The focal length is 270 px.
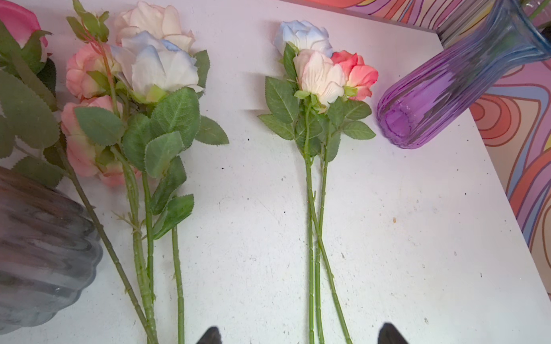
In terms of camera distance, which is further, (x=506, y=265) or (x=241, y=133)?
(x=506, y=265)

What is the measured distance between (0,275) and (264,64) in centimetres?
35.7

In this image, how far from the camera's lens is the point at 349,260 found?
0.34m

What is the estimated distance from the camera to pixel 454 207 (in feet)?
1.45

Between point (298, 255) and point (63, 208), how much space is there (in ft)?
0.74

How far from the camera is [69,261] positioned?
19.8cm

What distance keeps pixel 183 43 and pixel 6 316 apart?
0.27 metres

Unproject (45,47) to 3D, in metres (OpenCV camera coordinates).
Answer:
(-0.224, -0.114, 0.293)

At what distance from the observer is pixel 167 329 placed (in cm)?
25.5

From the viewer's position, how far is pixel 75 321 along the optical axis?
237 millimetres

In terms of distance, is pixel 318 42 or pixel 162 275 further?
pixel 318 42

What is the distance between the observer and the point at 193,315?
0.27 metres

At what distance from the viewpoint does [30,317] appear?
0.626 feet

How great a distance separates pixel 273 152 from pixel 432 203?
28.6 centimetres

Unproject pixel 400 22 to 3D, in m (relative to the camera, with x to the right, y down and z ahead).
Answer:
(0.294, -0.322, 0.620)

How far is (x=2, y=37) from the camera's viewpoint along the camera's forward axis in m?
0.26

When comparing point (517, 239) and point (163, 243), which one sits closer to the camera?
point (163, 243)

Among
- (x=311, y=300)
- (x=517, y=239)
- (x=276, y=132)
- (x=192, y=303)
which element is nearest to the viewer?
(x=192, y=303)

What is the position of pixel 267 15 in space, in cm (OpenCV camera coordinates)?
(-1.0, -23.6, 45.5)

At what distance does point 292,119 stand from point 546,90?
53.3 cm

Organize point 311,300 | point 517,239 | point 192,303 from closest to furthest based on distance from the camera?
point 192,303 < point 311,300 < point 517,239

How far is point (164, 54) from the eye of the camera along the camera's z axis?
24.4 centimetres

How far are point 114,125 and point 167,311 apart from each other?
169 millimetres
